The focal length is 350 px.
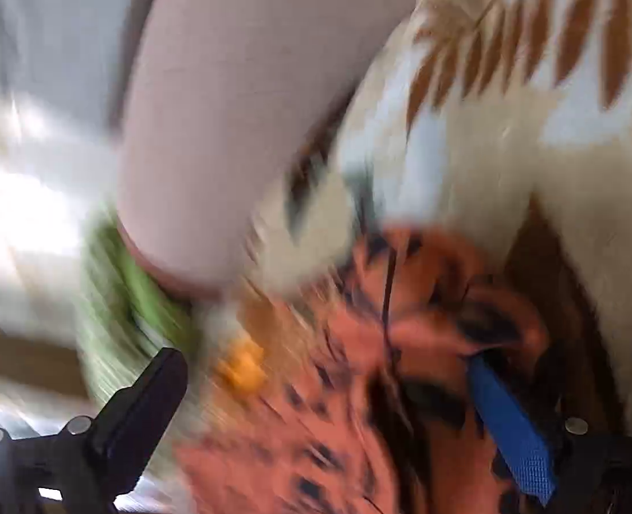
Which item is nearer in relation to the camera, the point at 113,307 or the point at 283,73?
the point at 283,73

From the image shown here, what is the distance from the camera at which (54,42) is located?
32.2 cm

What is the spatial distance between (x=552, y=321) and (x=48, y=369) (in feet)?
4.855

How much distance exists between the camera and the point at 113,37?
32.8 cm

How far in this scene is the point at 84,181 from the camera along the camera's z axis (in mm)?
683

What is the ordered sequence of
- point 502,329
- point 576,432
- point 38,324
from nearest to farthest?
point 576,432, point 502,329, point 38,324

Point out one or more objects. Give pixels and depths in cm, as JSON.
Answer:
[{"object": "blanket", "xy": [605, 130], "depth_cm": 8.6}]

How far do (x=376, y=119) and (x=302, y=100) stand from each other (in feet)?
0.320

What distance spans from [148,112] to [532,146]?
0.391 m

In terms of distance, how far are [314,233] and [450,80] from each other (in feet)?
0.514

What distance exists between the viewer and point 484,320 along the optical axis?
0.100m

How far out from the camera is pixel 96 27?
0.314 m

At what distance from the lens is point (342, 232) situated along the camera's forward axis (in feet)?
0.786

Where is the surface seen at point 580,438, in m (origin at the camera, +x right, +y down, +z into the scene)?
(0.061, 0.043, 0.056)

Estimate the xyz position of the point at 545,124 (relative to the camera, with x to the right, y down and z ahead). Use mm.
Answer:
(90, -52, 110)

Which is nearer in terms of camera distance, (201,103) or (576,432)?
(576,432)

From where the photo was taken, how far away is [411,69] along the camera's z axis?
0.638 ft

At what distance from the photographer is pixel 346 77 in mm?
269
